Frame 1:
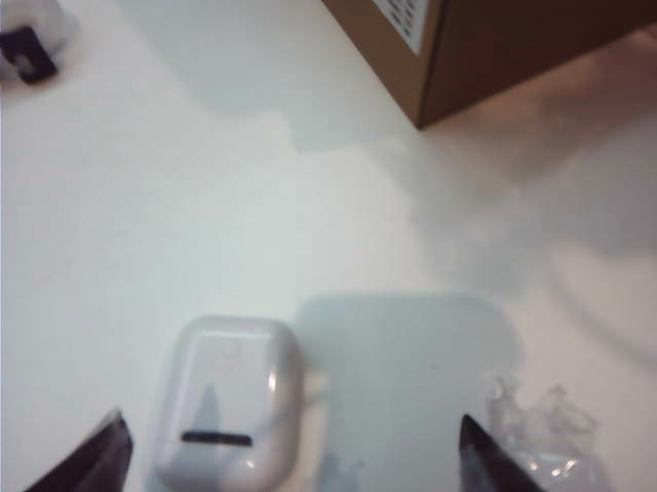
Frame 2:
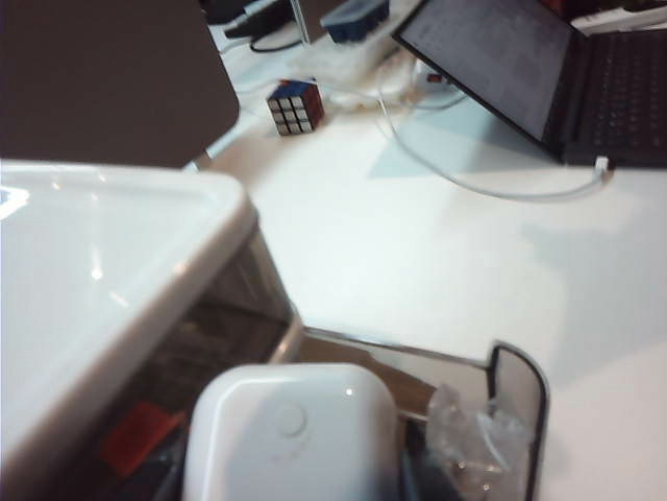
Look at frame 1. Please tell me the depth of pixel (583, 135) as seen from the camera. 22.1 cm
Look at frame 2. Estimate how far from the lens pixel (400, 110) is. 70.0 cm
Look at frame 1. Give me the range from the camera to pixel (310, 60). 24.3 cm
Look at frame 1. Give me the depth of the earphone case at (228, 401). 15.2 cm
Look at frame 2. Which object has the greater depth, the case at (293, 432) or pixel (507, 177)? pixel (507, 177)
